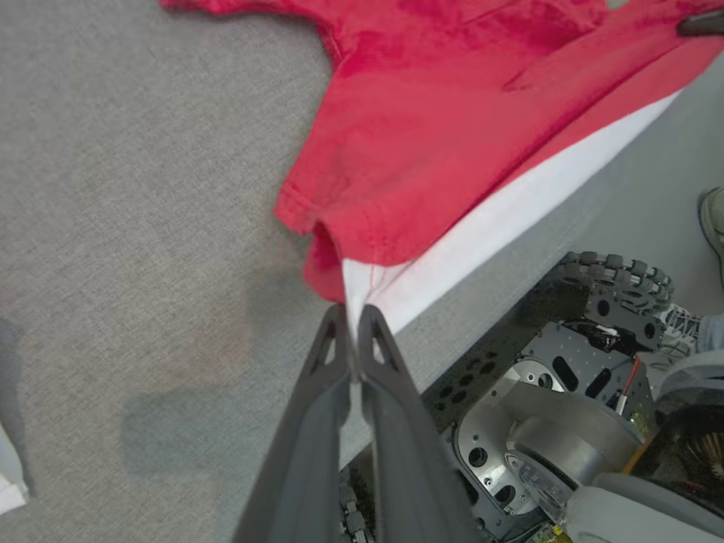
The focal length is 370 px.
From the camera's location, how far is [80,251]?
174 mm

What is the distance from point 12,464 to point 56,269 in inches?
3.63

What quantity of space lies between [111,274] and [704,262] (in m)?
0.936

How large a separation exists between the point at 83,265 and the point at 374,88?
0.180 m

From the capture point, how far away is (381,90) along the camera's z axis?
22.0 centimetres

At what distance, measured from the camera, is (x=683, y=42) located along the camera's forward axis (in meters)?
0.220

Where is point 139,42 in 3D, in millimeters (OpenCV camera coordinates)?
(-115, -119, 191)

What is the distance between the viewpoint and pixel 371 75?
0.224 meters

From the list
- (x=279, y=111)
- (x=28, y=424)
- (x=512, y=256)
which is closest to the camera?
(x=28, y=424)

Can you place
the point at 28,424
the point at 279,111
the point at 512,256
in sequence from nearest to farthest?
the point at 28,424, the point at 279,111, the point at 512,256

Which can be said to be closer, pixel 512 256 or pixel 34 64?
pixel 34 64

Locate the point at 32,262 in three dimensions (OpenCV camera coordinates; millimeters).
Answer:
(-153, -5, 167)

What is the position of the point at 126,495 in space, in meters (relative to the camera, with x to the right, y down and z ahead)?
(-0.118, 0.113, 0.176)

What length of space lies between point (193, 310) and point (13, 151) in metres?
0.109

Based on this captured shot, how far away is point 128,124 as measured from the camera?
186mm

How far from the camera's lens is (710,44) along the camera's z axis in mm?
213

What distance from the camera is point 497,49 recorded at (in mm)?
250

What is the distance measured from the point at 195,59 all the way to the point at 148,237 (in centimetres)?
10.0

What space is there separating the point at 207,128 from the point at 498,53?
0.634 ft

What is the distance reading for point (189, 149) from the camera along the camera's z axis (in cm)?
19.6

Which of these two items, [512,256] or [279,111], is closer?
[279,111]

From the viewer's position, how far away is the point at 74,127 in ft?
0.581
